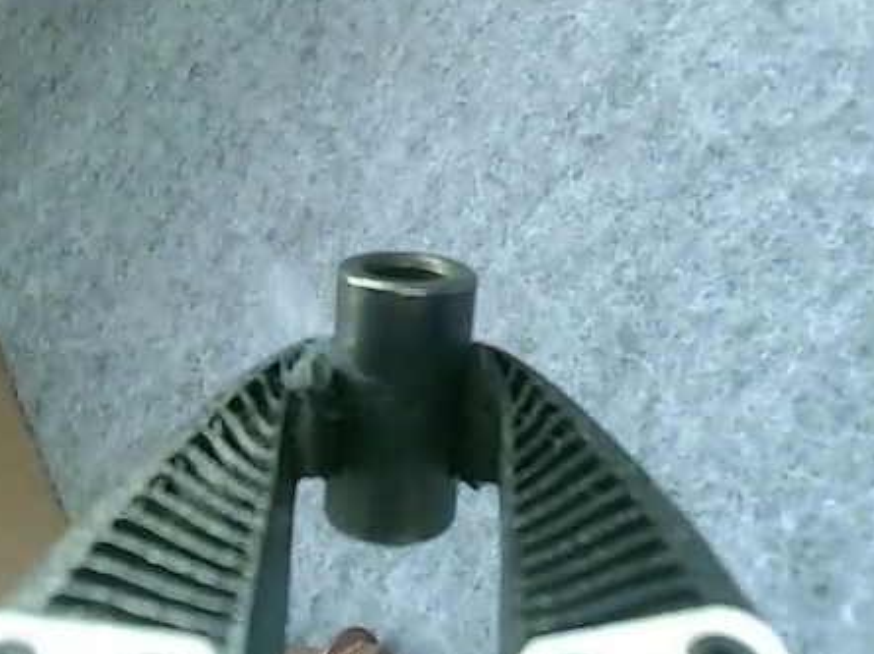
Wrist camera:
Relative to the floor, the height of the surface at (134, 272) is 0.0 centimeters.
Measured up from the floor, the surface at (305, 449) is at 8.8 centimeters.
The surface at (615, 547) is 8.8 centimeters above the floor.
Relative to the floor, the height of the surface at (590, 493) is 8.4 centimeters.
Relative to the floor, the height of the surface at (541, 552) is 9.1 centimeters.
